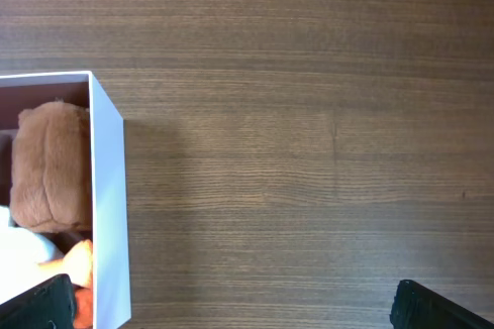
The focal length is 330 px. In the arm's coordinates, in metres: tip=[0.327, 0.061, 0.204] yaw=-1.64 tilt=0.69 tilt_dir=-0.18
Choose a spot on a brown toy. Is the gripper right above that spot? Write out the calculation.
Brown toy: pixel (51, 207)
Spot straight below the gripper: (217, 268)
Offset right in the picture: about -0.122 m
Offset up in the picture: about 0.043 m
Picture right, in the arm's axes = (cos(yaw), sin(yaw)) = (cos(-1.64), sin(-1.64)) = (-0.069, -0.998)
Picture up, in the arm's axes = (-sin(yaw), cos(yaw)) = (0.998, -0.069)
Move = offset right * picture right + offset up * picture up = -0.122 * (-0.069, -0.998) + 0.043 * (0.998, -0.069) = (0.051, 0.119) m
Target = tip + move = (0.327, 0.061) + (0.051, 0.119) = (0.378, 0.180) m
Length of the move = sqrt(0.051^2 + 0.119^2) = 0.129 m
Lined up (within 0.02 m)? 0.129 >= 0.02, so no
